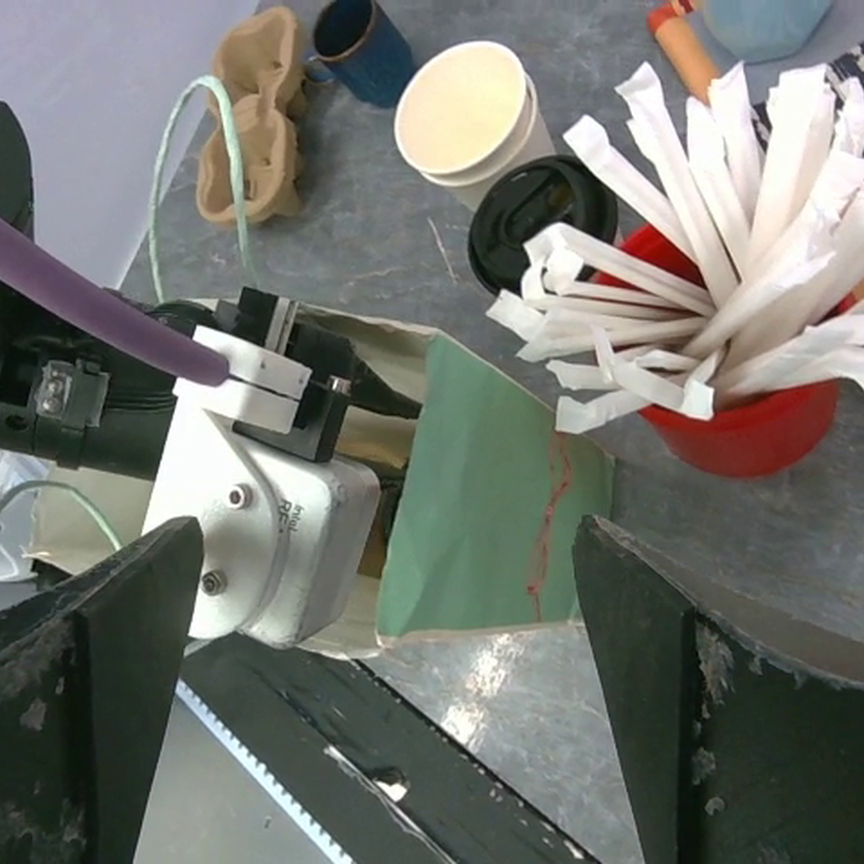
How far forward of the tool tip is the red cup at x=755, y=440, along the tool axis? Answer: 0.136 metres
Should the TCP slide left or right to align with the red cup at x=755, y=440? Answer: Right
